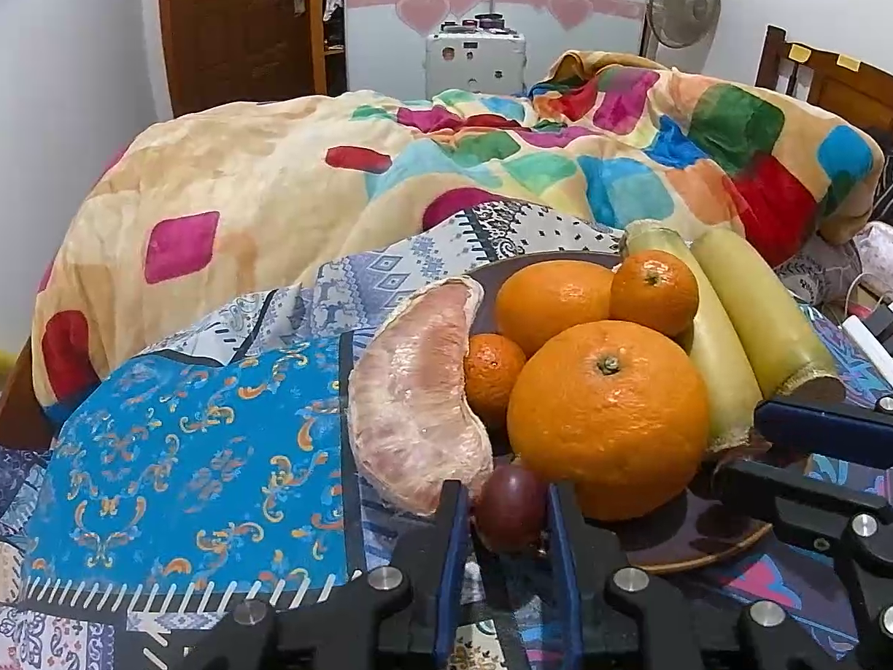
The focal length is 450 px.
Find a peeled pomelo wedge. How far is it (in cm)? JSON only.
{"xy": [414, 431], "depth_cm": 13.7}
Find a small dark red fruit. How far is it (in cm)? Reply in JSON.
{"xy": [511, 507], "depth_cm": 11.8}
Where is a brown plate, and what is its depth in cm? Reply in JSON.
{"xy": [693, 530], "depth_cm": 14.4}
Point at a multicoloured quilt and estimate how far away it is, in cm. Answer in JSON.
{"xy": [219, 203], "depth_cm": 38.6}
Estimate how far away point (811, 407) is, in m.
0.12
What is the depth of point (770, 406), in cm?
13.0
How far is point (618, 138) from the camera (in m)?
0.70
